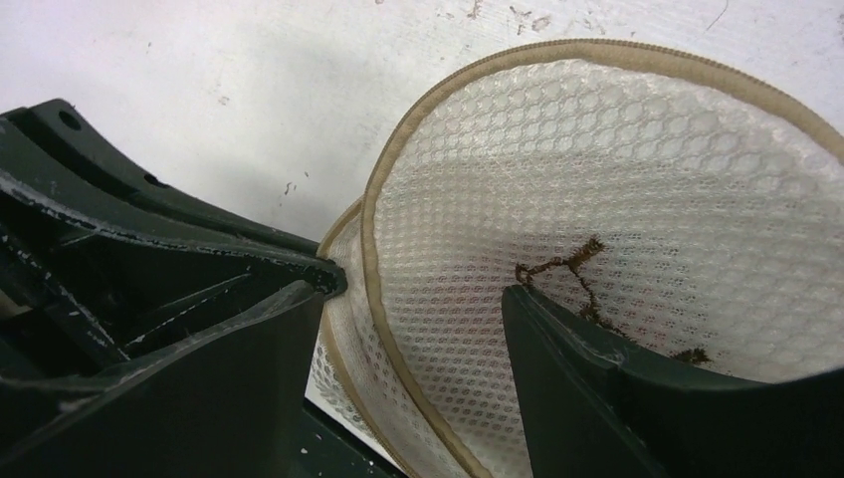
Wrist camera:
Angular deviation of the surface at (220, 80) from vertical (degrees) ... 90°
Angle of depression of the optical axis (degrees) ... 72°
